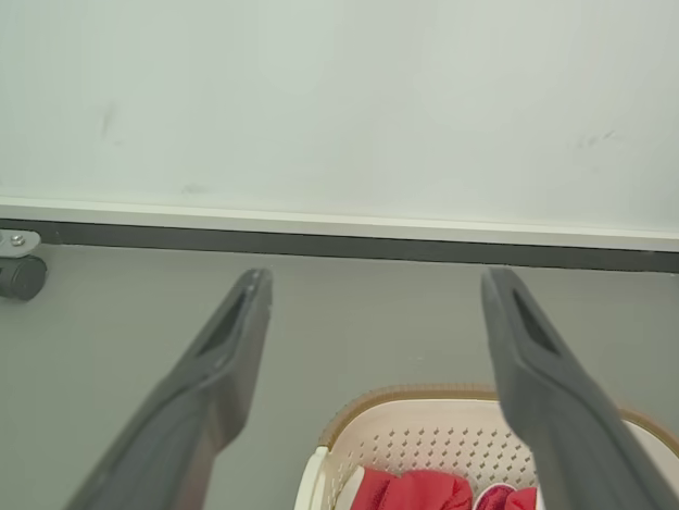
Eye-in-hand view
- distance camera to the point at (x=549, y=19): 52.9 cm
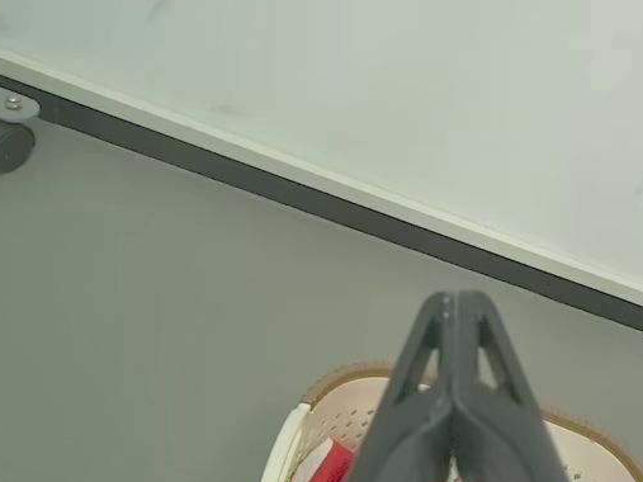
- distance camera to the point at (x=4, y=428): 53.0 cm
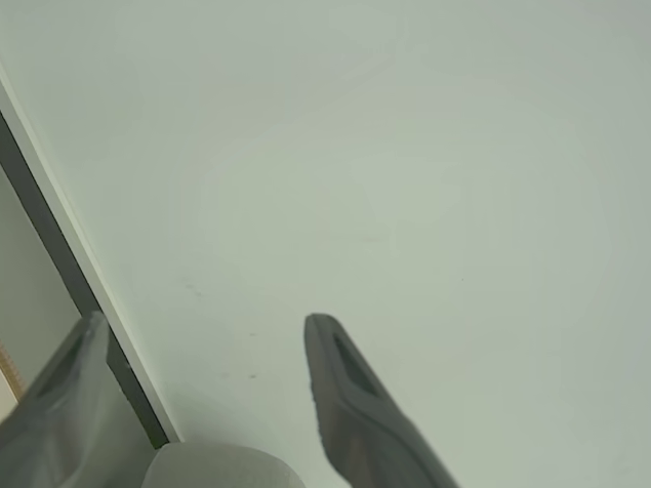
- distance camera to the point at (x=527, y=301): 77.3 cm
